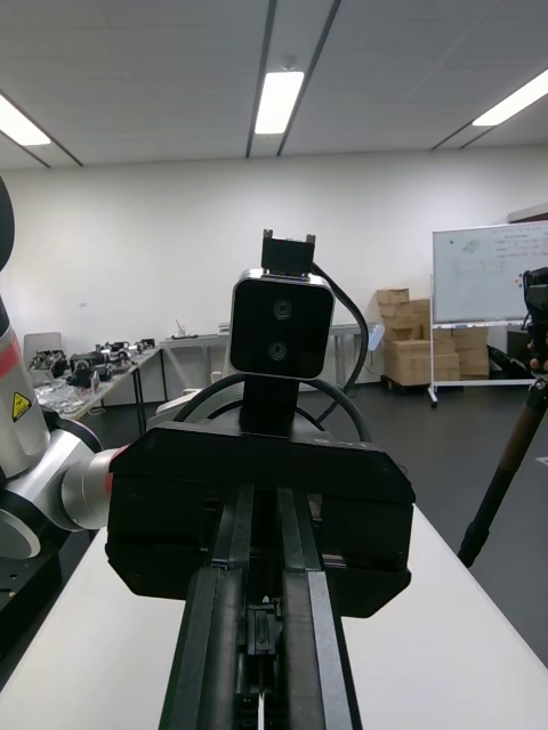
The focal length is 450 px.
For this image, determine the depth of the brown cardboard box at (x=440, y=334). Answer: 180.6 inches.
